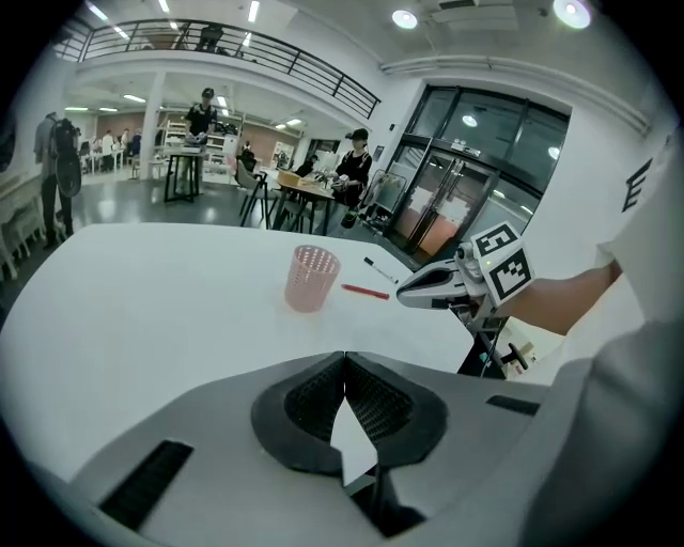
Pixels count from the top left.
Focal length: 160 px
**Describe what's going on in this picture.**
A gripper's wide-angle camera looks over a white table holding a pink holder and two pens, with a second gripper at the right and people working in a large room behind.

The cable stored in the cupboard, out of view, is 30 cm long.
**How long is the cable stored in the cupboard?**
The cable in the cupboard is 30 cm long.

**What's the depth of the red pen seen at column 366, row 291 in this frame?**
~0.44 meters

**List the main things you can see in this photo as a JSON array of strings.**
["white table", "pink holder with holes", "red pen", "black-and-white pen", "grippers", "black-and-white square tags", "people", "glass doors", "balcony railing"]

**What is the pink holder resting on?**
On the white table.

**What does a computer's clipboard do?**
It temporarily holds text or other data you have copied or cut so you can paste it elsewhere.

